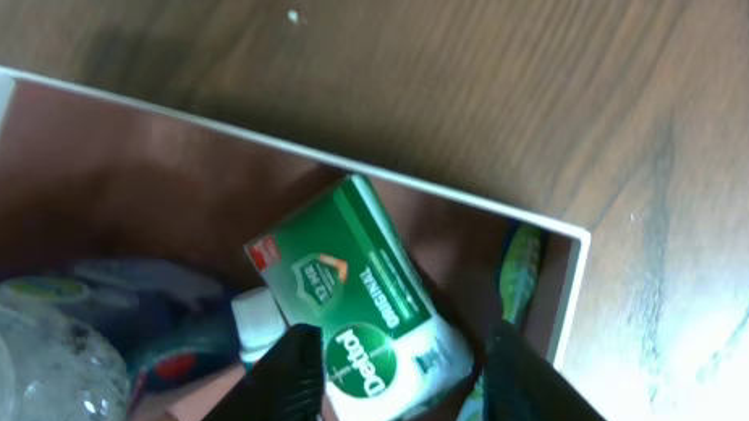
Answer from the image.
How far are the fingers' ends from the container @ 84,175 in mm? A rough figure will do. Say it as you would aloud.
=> One hundred seventy-nine millimetres
